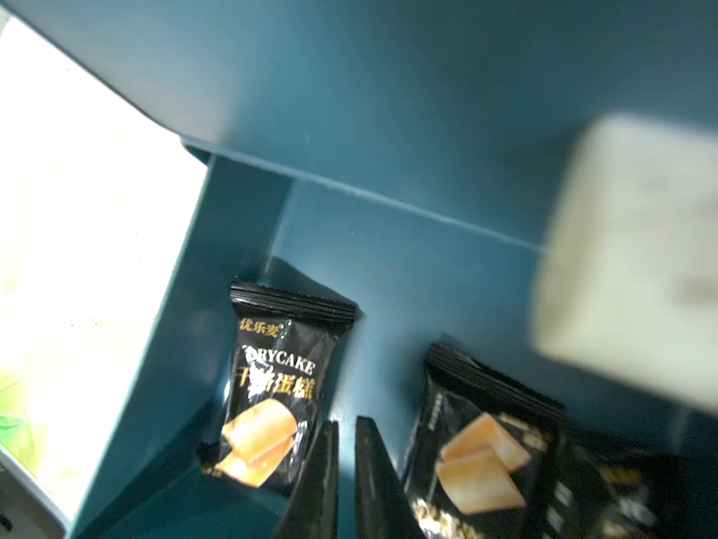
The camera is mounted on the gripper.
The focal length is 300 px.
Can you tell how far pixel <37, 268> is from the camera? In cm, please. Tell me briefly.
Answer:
Estimated at 26.2 cm.
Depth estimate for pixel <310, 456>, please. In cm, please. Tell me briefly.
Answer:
I'd estimate 7.7 cm.
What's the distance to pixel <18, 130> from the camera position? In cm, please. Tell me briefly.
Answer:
Close to 28.9 cm.
